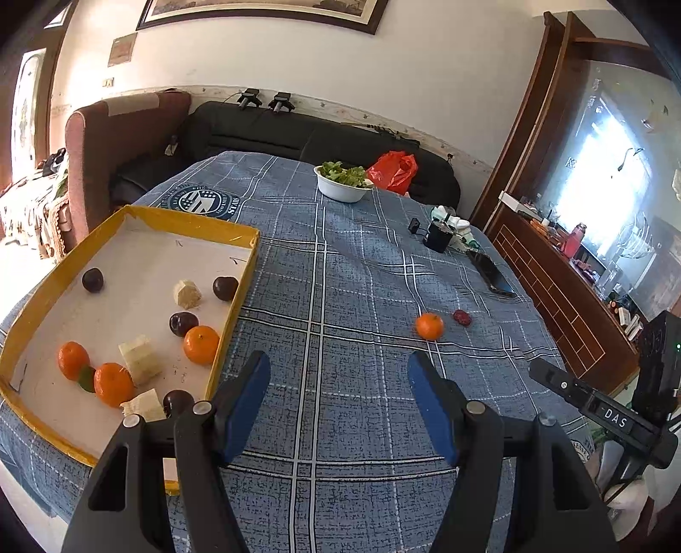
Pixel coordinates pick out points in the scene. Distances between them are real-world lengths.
The direct distance between the spot at pixel (392, 98) and the spot at pixel (260, 155) works out to 50.5 inches.
The vector from the spot at pixel (327, 72) to the spot at pixel (426, 100) has a length of 27.3 inches.
The nearer to the camera, of the spot at pixel (385, 374) and the spot at pixel (426, 100), is the spot at pixel (385, 374).
From the lens, the spot at pixel (260, 155) is about 26.8 inches away.
The actual distance between the spot at pixel (385, 374) and the spot at pixel (354, 170) is close to 20.9 inches.
Between the spot at pixel (152, 274) and the spot at pixel (354, 170), the one that lies farther from the camera is the spot at pixel (354, 170).
As far as I can tell, the spot at pixel (327, 72) is 50.8 inches from the camera.
